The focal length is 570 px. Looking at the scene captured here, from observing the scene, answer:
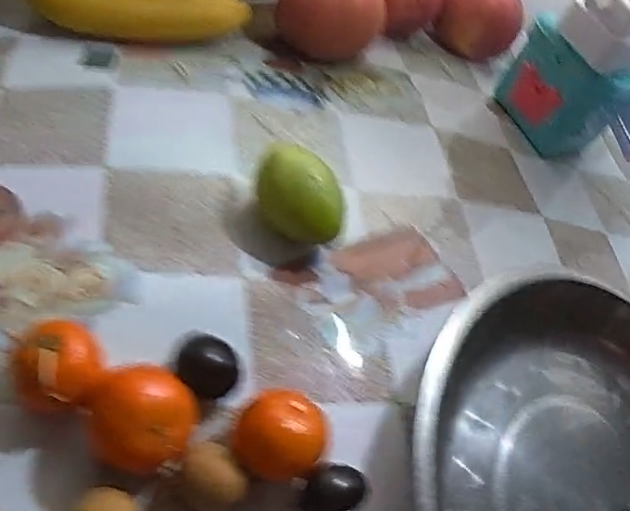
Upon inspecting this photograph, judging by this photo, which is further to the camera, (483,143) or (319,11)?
(483,143)

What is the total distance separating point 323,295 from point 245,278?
0.04 metres

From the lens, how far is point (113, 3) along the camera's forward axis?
0.31 metres

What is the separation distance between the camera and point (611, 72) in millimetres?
338

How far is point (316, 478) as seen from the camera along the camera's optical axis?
0.20 m

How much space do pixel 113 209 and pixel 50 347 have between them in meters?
0.09

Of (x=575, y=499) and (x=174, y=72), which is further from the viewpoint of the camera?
(x=174, y=72)

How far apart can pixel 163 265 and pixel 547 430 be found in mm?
210

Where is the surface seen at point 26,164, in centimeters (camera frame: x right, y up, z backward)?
(-14.3, 5.1, -26.0)

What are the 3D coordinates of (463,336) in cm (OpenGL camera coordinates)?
(6.6, -3.4, -24.5)

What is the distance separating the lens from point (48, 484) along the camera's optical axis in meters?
0.19

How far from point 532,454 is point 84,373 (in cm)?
21.4

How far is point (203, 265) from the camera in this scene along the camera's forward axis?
10.23 inches

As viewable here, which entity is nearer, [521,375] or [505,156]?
[521,375]

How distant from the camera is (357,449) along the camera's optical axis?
0.23 meters

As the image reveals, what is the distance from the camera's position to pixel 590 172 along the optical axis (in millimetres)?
419

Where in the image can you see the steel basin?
(443,445)

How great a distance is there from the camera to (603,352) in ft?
1.01
